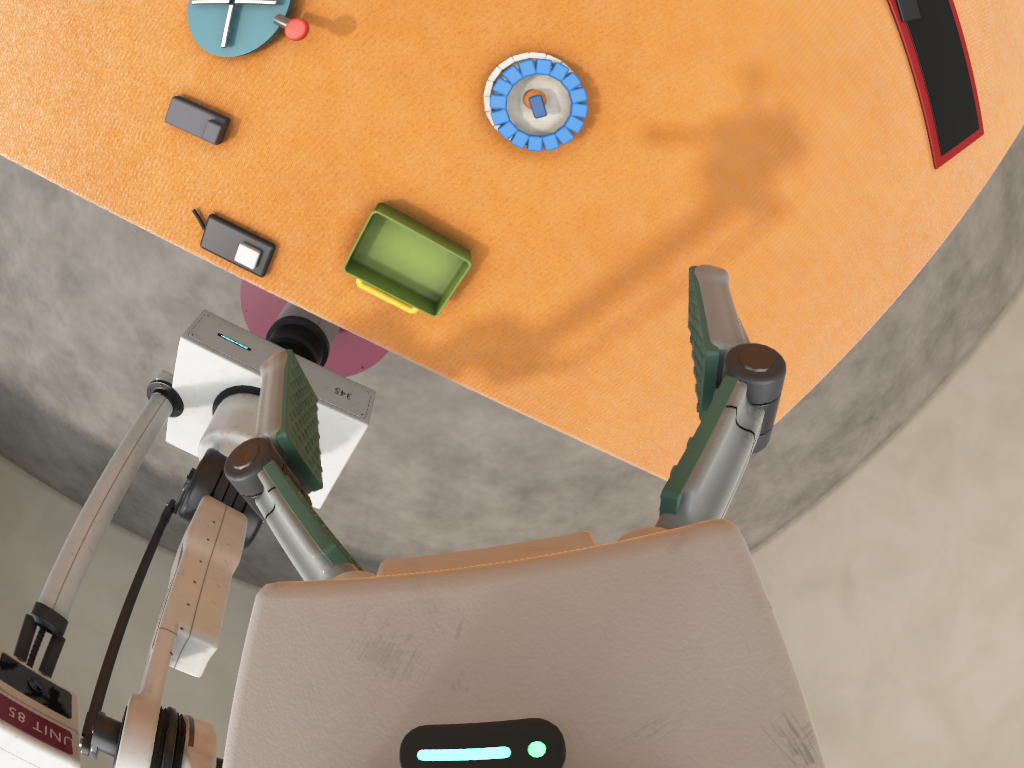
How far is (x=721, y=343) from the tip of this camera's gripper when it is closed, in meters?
0.08

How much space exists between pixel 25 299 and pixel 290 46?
203.6 cm

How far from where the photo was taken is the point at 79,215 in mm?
1106

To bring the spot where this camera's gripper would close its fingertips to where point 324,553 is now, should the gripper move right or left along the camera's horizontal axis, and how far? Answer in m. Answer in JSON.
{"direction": "left", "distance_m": 0.030}

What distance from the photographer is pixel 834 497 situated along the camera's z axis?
2378 mm

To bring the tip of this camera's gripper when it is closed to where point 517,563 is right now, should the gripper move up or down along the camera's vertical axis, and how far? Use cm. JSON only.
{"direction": "down", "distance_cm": 4.2}

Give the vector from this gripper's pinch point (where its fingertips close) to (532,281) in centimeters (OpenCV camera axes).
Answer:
(3.8, -13.3, 51.7)

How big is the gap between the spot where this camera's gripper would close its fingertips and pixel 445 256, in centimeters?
51.3

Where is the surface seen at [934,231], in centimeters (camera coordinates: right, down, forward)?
(84.3, -30.4, 62.9)

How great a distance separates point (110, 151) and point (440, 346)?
63.4 centimetres

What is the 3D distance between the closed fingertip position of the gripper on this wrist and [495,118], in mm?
439

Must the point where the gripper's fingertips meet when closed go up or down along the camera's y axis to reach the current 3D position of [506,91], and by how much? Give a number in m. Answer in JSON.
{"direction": "up", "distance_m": 0.318}

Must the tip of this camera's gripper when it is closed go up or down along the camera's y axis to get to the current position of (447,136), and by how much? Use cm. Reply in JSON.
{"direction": "up", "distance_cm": 29.8}

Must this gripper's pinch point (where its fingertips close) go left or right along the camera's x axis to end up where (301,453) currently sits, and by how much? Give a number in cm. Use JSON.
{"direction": "left", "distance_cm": 5.2}

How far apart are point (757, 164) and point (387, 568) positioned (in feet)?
2.37

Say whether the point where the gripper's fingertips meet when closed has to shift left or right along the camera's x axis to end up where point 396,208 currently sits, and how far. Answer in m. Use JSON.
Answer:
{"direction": "left", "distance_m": 0.148}

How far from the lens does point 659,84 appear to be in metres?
0.50

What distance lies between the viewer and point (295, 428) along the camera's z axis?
12.4cm

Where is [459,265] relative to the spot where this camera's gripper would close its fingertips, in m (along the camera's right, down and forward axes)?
(-0.067, -0.151, 0.489)

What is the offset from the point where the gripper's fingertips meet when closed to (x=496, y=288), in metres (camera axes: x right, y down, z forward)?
(-0.015, -0.123, 0.520)
